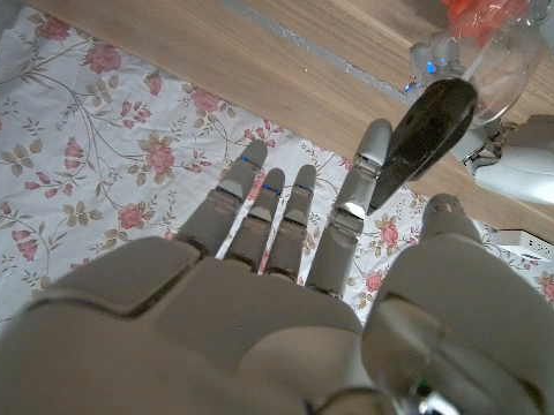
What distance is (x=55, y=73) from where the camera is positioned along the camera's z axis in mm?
550

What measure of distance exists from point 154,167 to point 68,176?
5.88 inches

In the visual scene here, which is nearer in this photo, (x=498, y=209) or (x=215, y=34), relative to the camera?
(x=215, y=34)

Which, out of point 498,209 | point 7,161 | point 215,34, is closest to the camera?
point 215,34

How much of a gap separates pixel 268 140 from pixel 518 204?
60.5 centimetres

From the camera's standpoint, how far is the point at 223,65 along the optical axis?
485 millimetres

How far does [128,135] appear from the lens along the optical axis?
57.5 centimetres

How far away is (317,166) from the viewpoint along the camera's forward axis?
0.642 metres

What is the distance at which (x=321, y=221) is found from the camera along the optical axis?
63.4 cm

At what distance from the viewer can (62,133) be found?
21.53 inches

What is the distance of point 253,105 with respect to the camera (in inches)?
22.56

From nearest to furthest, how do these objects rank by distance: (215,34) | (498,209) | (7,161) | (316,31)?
(316,31) < (215,34) < (7,161) < (498,209)

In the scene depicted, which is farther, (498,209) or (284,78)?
(498,209)

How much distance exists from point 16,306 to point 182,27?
1.808ft

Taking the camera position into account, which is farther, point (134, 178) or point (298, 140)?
point (298, 140)

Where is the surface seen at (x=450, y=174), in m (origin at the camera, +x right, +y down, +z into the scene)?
(0.389, -0.068, 0.540)

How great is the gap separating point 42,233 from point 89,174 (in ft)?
0.426

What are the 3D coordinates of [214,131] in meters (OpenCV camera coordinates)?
(-0.140, -0.158, 0.607)

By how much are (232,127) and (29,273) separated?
468 mm

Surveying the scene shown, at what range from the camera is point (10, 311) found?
517mm

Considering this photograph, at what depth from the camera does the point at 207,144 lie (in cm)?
60.2

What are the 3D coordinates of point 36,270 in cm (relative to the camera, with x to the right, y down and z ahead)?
(-44.9, 11.1, 52.9)

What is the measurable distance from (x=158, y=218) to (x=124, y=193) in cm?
8.2
